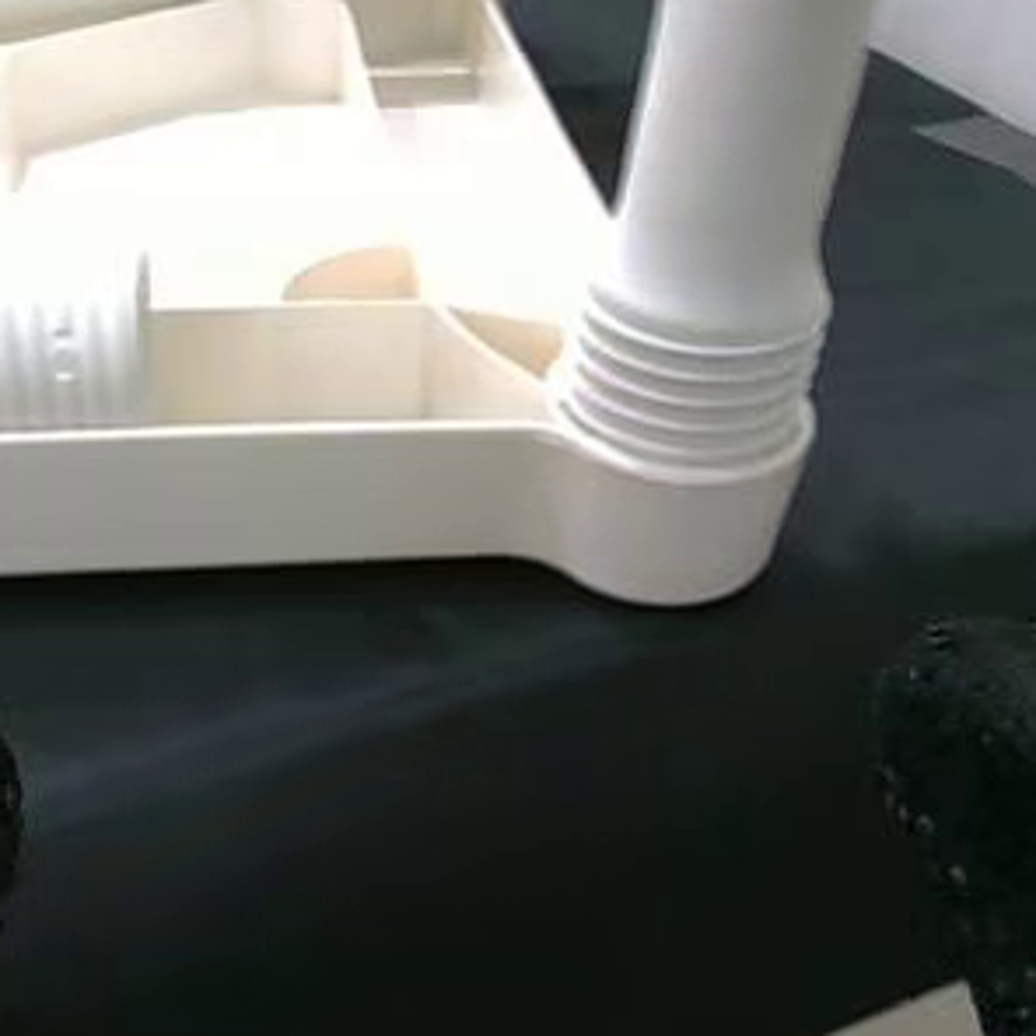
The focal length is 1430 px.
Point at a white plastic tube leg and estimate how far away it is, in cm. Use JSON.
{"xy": [687, 369], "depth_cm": 24.8}
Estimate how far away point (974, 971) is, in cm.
8.8
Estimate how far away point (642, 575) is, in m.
0.264
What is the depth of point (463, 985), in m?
0.254
